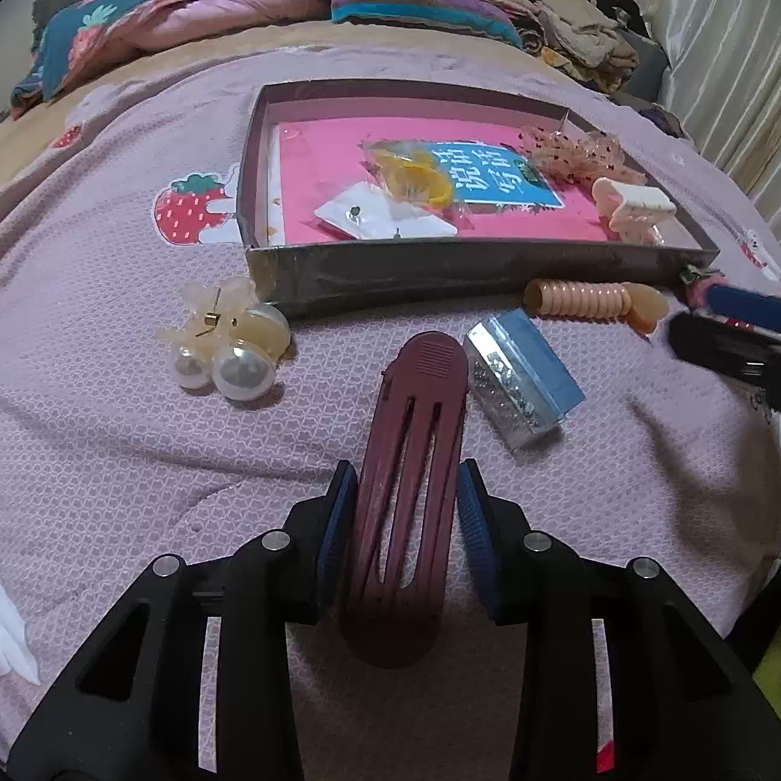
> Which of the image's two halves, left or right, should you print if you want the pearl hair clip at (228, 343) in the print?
Left
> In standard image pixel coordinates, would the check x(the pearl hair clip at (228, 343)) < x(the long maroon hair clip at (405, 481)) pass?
Yes
